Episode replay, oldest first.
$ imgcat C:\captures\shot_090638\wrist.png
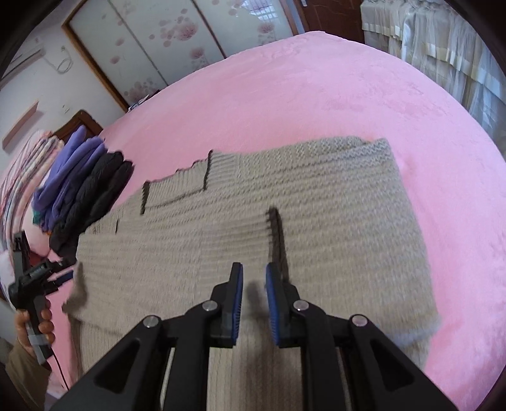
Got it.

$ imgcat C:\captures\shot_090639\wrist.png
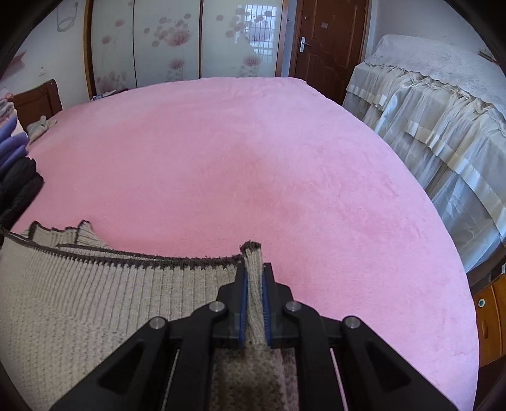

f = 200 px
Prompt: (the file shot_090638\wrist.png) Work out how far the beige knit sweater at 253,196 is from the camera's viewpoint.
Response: 20.2 cm

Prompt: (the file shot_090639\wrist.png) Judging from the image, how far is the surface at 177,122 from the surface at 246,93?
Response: 33.3 cm

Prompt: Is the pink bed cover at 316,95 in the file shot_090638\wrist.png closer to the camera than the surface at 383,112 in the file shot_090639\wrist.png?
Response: yes

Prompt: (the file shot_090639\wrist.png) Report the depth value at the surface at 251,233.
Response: 17.1 cm

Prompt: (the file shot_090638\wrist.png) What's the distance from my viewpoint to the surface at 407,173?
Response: 15.0 cm

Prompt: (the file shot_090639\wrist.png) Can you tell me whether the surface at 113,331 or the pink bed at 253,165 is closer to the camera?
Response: the surface at 113,331

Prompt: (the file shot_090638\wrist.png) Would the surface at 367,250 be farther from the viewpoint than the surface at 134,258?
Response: no

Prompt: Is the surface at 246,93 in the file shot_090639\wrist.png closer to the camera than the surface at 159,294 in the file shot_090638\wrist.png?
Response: no

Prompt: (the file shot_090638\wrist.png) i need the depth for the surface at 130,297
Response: 19.8 cm

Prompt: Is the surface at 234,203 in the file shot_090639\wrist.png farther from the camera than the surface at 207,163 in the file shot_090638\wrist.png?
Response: no

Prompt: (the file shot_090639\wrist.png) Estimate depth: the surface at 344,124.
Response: 38.5 cm

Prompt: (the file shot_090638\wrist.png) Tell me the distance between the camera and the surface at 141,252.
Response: 23.2 cm

